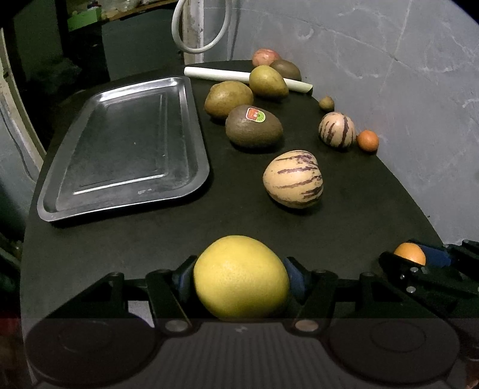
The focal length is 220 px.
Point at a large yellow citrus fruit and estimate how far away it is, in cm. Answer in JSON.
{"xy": [241, 277], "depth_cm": 11.4}
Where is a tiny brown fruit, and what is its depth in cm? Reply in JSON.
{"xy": [326, 103], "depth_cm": 32.2}
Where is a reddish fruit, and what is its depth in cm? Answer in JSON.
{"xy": [265, 57], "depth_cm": 38.8}
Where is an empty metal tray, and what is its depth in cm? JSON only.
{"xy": [126, 147], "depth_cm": 25.3}
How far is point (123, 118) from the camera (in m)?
0.293
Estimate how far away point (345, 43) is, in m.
0.249
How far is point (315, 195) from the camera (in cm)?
17.8
